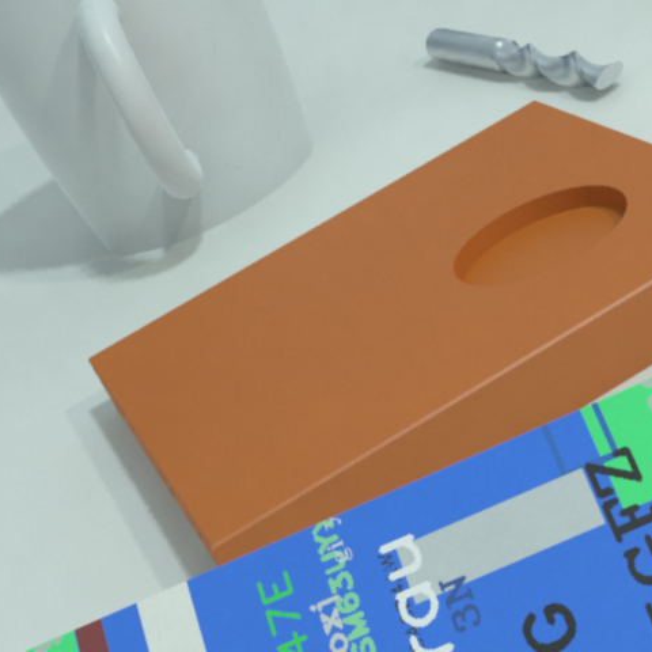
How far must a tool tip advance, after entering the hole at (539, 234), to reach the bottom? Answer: 0.5 centimeters
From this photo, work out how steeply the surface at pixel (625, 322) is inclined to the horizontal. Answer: 90 deg
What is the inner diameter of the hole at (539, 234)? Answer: 3.6 centimeters
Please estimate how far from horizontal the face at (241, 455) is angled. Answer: 0 deg
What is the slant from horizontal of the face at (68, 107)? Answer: 87 deg
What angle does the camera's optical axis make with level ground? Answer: 22 deg
